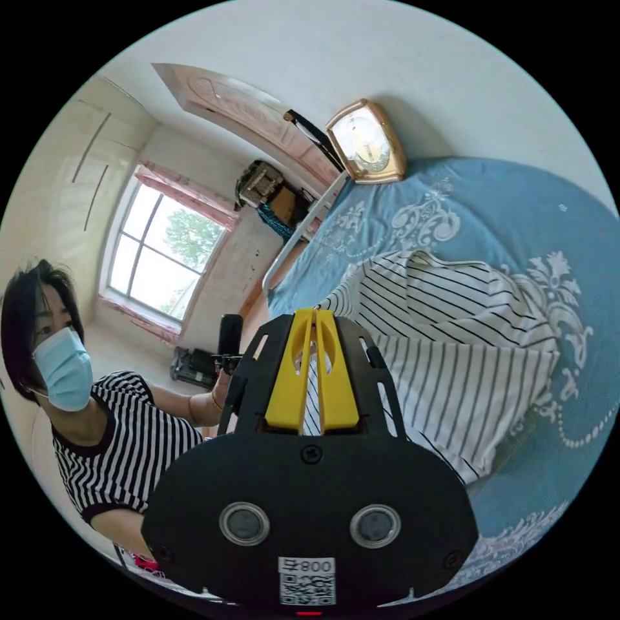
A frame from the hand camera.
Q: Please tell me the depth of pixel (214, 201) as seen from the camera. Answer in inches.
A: 106.5 inches from the camera.
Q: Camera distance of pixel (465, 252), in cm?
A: It's 36.5 centimetres away.
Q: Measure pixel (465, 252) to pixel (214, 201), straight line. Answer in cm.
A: 379.5 centimetres
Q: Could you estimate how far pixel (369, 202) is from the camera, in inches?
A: Pixel (369, 202) sits about 31.7 inches away.
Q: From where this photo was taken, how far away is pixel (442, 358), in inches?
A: Roughly 12.9 inches.
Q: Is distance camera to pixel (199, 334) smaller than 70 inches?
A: No
